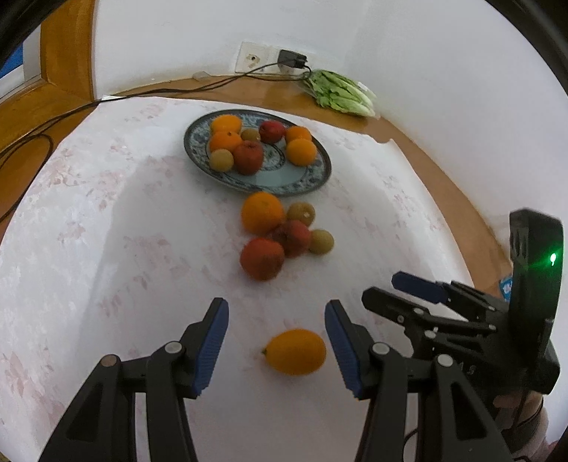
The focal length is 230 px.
Question: I want the depth gap: how far behind the spot at (358, 287) is the spot at (440, 271)?
Answer: 5.7 cm.

Question: Given the spot at (399, 132) and the spot at (414, 287), return the one closer to the camera.
Answer: The spot at (414, 287).

Question: Next: the spot at (467, 244) or the spot at (407, 148), which is closer to the camera?
Answer: The spot at (467, 244).

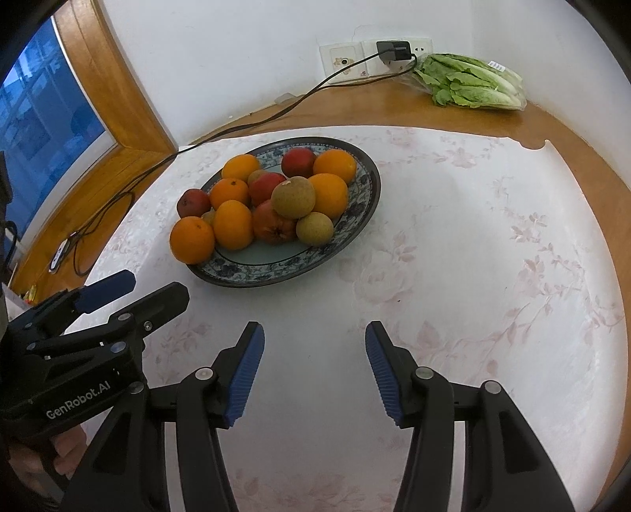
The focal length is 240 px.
Question: I want the depth gap: how far behind the spot at (311, 418) is the spot at (429, 101)?
Answer: 17.6 cm.

Question: Given the spot at (374, 86) and the spot at (188, 353), return the one closer to the camera.
Answer: The spot at (188, 353).

Question: Next: the spot at (452, 388) or the spot at (202, 75), which is closer to the camera?
Answer: The spot at (452, 388).

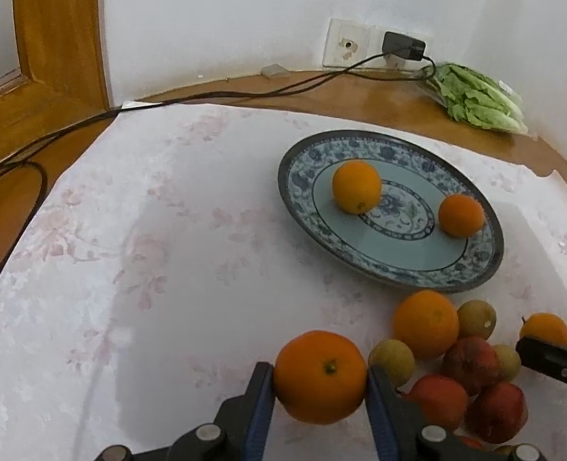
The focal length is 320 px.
Question: I want the depth gap: how far behind the spot at (114, 408) is the spot at (543, 158)?
Answer: 31.3 cm.

Question: Given the spot at (156, 350) and the spot at (216, 148), return the one closer to the camera.
Answer: The spot at (156, 350).

Question: Next: the spot at (130, 120) or the spot at (528, 233), which is closer to the camera?
Answer: The spot at (528, 233).

